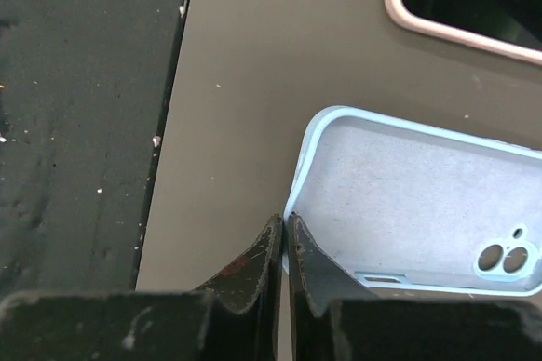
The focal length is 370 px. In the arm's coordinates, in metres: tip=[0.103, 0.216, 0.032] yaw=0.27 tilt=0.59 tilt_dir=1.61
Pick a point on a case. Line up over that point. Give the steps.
Case: pixel (416, 206)
Spot straight below the gripper: (278, 205)
Error right in the image: about 0.066 m
Error up in the image: about -0.002 m
Image right, in the arm's axes = (cos(yaw), sin(yaw)) = (cos(0.27), sin(0.27)) = (0.964, 0.267)
Image up, in the arm's axes = (-sin(yaw), cos(yaw)) = (-0.267, 0.964)
Move = error right * image right + error up * image up = 0.066 * (0.964, 0.267) + (-0.002) * (-0.267, 0.964) = (0.064, 0.016) m
New position = tip + move = (0.103, 0.216) + (0.064, 0.016) = (0.167, 0.232) m
Length of the move = sqrt(0.064^2 + 0.016^2) = 0.066 m
Lined up to begin with (within 0.02 m)? 0.066 >= 0.02, so no
